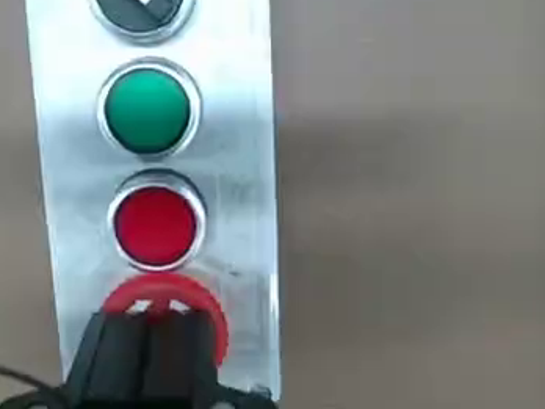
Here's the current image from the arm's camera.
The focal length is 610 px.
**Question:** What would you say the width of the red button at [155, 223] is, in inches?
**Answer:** about 0.9 in

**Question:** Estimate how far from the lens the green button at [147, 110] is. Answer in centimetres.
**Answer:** about 17.1 cm

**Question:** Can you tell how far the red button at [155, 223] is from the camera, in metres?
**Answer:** about 0.174 m

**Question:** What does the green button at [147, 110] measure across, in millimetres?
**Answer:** about 24 mm

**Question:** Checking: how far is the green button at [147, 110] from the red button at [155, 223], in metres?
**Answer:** about 0.032 m

